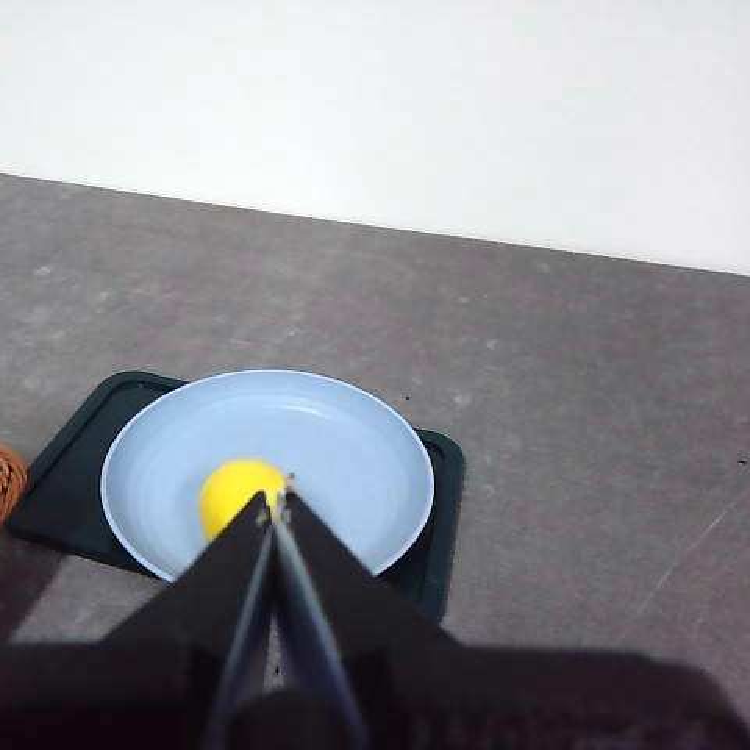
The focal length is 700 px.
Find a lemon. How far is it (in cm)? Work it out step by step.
Pixel: (228, 488)
Endpoints: (200, 511), (278, 470)
Apparent span = √((278 − 200)² + (511 − 470)²) = 88 px
Real span ≈ 4.8 cm
Distance from the camera = focal length × real span ÷ apparent span = 700 × 4.8 ÷ 88 = 38.2 cm
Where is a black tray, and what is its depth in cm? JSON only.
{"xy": [60, 511], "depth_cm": 43.1}
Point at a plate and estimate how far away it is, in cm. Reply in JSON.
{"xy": [361, 467], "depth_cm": 45.5}
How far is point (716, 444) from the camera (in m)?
0.494
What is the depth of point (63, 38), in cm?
76.1
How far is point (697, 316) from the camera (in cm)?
62.9
